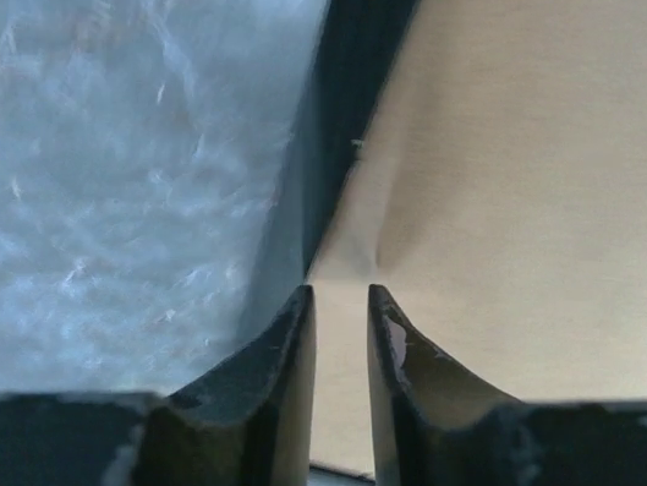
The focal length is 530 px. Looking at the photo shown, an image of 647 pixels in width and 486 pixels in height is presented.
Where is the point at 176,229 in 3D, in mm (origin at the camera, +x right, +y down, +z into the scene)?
(-47, -4, 173)

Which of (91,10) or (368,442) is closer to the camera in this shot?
(91,10)

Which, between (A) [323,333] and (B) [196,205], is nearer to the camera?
(B) [196,205]

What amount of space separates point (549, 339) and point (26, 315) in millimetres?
215

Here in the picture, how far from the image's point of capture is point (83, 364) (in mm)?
263

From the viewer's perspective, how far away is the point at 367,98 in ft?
0.38

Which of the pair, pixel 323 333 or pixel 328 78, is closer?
pixel 328 78

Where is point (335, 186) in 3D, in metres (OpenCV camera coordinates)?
(0.003, -0.015, 0.138)

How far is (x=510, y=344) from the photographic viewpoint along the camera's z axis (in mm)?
183

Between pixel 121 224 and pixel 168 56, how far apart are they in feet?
0.23

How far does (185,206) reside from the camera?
164 millimetres

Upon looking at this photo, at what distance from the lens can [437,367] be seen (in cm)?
8.7

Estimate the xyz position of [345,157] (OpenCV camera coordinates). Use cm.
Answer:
(0.6, -2.1, 13.0)

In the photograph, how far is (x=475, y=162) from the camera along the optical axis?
0.13 meters

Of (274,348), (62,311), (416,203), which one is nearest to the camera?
(274,348)

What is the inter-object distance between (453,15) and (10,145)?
0.13m

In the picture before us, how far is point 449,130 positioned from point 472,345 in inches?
3.63

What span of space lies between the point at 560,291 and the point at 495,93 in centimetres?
7.4

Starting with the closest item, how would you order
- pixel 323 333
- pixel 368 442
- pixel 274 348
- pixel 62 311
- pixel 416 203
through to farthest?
1. pixel 274 348
2. pixel 416 203
3. pixel 323 333
4. pixel 62 311
5. pixel 368 442

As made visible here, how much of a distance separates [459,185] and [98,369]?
0.21 m

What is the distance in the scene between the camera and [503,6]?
10.0cm

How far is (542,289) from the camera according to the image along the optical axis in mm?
160

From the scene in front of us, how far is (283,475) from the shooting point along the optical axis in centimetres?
6.3
